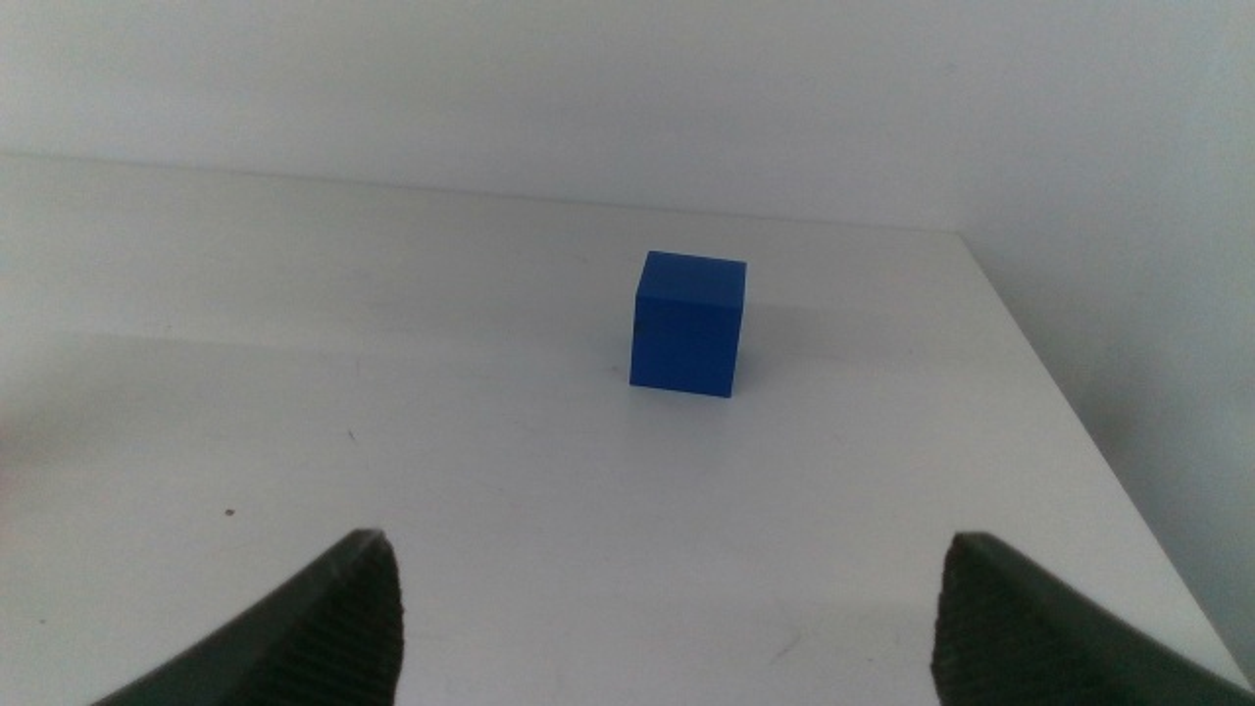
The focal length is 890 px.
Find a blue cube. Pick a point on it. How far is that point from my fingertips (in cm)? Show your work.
Where the fingertips would meet: at (677, 587), depth ~ 11.9 cm
Blue cube: at (691, 293), depth ~ 42.3 cm
Forward = object depth - fingertip depth = 42.3 - 11.9 = 30.4 cm
Right of the fingertips ~ 2.4 cm
Down from the fingertips ~ -5.9 cm
Straight-line distance = sqrt(forward**2 + right**2 + down**2) = sqrt(30.4**2 + 2.4**2 + (-5.9)**2) = 31.1 cm
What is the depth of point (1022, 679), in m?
0.097
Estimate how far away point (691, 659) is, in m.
0.296
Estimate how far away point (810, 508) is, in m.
0.368
